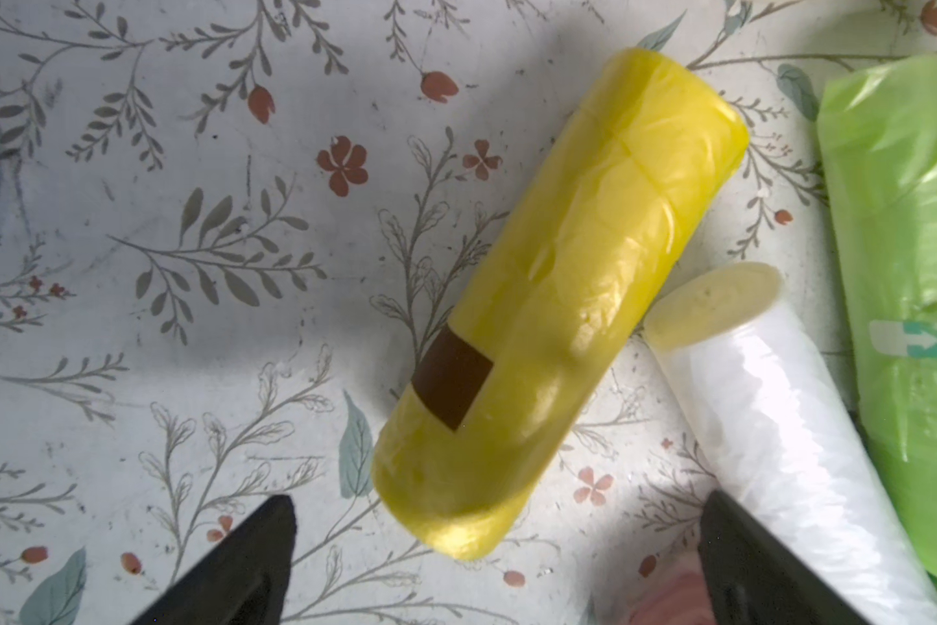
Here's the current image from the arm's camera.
Which of the white roll at (782, 453) and the yellow roll at (561, 296) sits nearer to my fingertips?
The yellow roll
